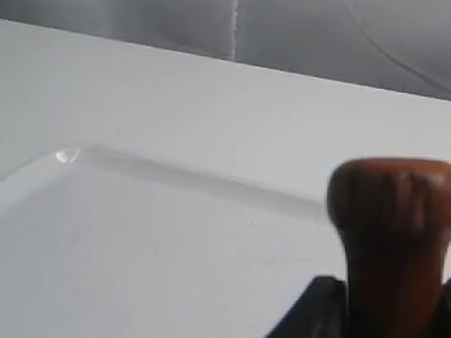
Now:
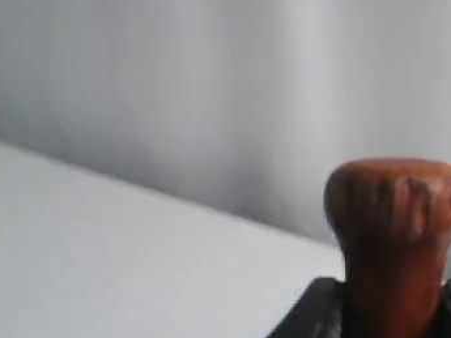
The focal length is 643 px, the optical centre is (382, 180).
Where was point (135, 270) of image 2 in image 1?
out of view
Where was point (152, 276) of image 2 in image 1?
out of view
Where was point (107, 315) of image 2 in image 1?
out of view
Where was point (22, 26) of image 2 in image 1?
out of view
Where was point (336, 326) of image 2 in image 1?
on the gripper
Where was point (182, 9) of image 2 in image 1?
out of view
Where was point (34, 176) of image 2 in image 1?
out of view
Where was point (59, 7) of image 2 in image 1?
out of view
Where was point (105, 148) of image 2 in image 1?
out of view
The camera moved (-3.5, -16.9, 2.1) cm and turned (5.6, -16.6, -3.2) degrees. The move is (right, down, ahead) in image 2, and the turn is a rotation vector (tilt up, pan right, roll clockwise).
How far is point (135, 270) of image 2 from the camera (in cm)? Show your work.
Same point in image 1: out of view, so can't triangulate
Depth by eye ≈ 68.0 cm
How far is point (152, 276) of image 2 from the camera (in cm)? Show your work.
Same point in image 1: out of view, so can't triangulate
Depth by eye ≈ 67.2 cm
